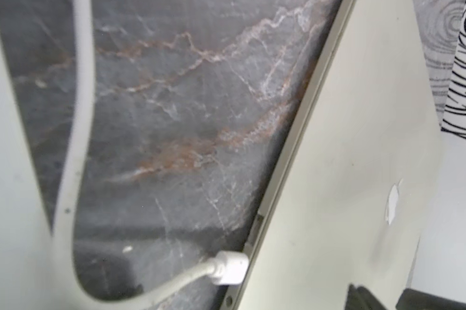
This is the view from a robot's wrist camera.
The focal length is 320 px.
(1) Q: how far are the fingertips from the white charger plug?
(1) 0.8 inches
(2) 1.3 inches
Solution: 1
